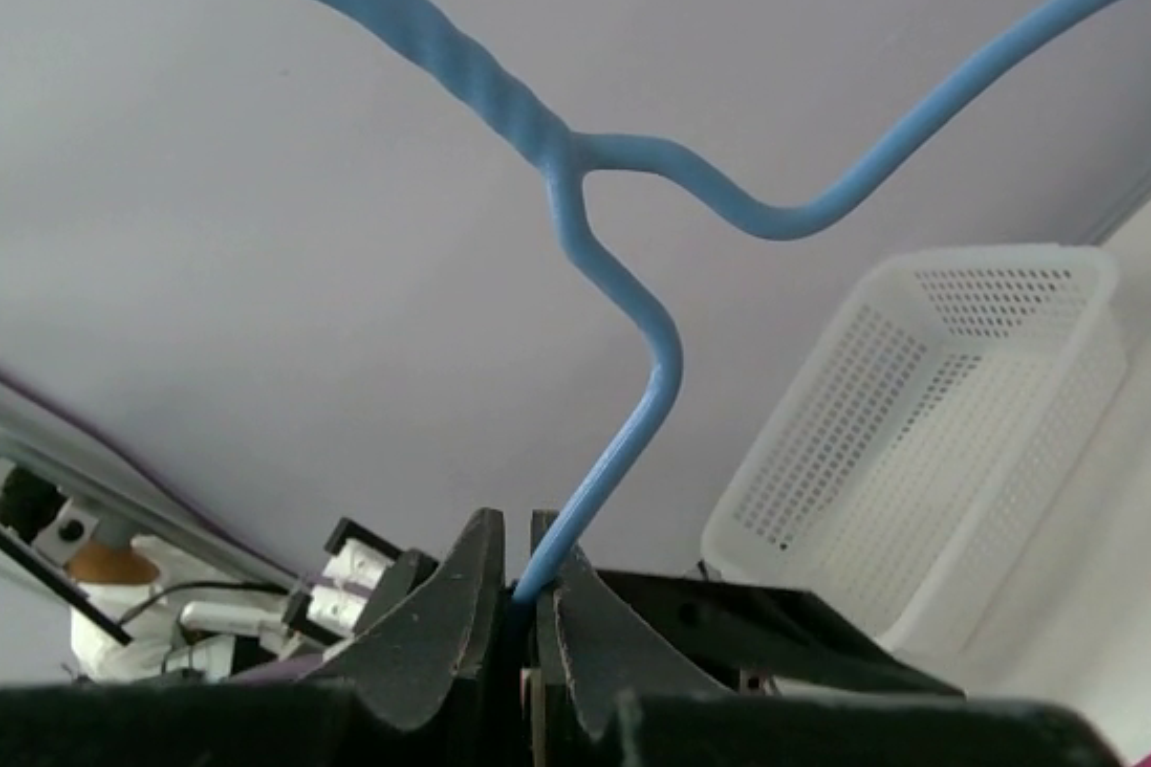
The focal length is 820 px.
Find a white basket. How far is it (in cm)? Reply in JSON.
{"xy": [892, 491], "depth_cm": 76.0}
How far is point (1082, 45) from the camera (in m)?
0.719
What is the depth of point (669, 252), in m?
0.775
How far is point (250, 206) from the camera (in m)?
0.719
